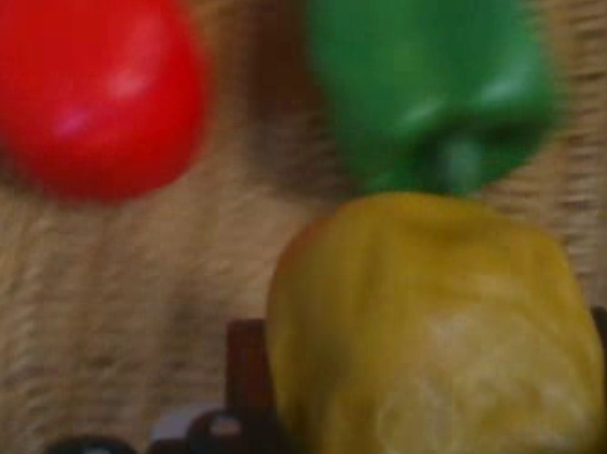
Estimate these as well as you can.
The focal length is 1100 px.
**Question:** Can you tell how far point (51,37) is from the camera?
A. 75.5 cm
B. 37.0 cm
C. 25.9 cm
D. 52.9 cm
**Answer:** C

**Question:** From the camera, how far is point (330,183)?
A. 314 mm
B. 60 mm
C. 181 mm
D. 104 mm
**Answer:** A

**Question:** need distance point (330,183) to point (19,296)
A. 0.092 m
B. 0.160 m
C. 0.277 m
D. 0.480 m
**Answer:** A

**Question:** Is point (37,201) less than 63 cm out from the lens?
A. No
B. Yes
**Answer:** B

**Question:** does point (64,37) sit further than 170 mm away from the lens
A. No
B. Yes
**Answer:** B

